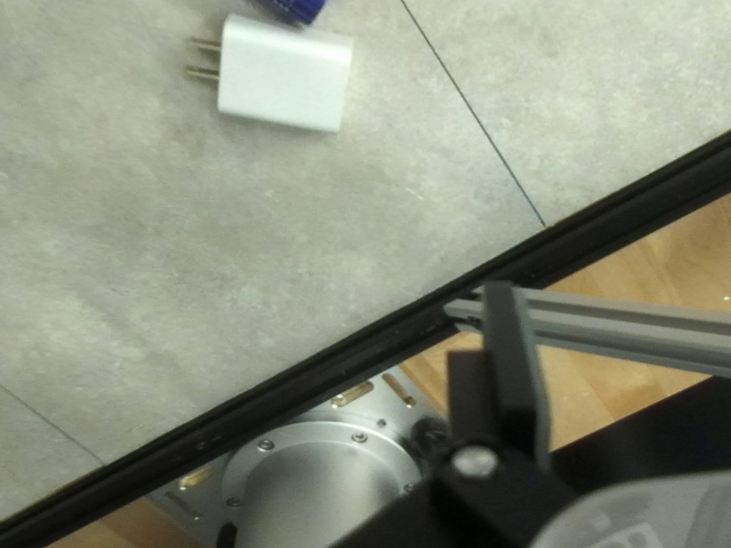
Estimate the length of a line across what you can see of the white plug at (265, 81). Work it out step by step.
Real size ≈ 3.9 cm
Opposite edges: (259, 119), (275, 26)
Size in pixels = √((275 - 259)² + (119 - 26)²) = 94 px
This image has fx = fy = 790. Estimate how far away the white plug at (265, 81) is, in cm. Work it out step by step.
Distance = focal length · real size / size in pixels = 790 · 3.9 / 94 = 32.8 cm
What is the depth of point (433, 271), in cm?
41.5
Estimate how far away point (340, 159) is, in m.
0.375
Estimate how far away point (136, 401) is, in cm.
45.1
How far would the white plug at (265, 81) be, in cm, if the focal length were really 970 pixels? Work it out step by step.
Distance = focal length · real size / size in pixels = 970 · 3.9 / 94 = 40.2 cm
